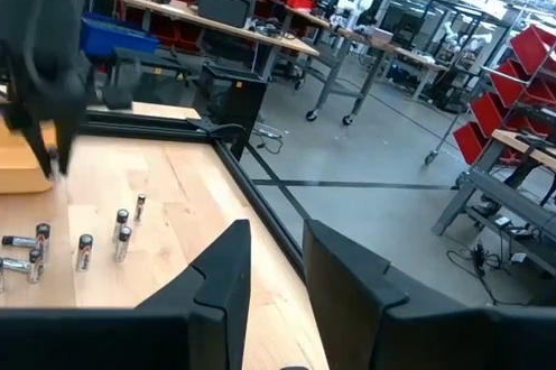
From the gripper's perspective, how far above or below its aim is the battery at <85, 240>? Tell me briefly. It's 15.5 cm down.
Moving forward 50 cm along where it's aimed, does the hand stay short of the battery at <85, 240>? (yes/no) No
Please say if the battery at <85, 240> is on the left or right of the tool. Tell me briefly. Looks like left.
